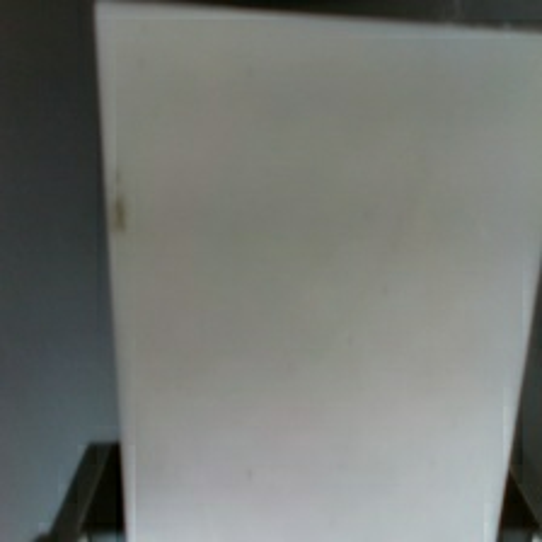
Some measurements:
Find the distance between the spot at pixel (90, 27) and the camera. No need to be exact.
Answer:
~11 cm
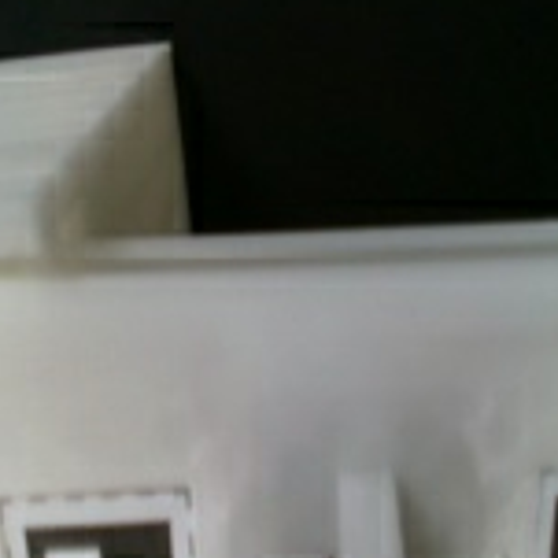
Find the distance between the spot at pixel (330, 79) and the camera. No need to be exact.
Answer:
~12 cm
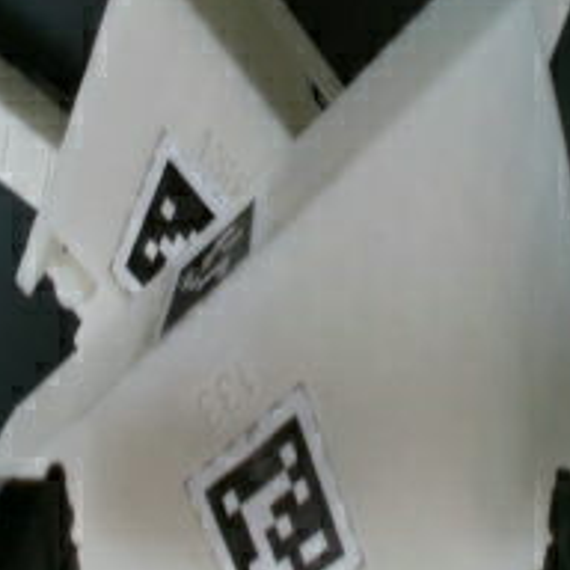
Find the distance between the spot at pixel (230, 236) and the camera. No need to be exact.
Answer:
~9 cm
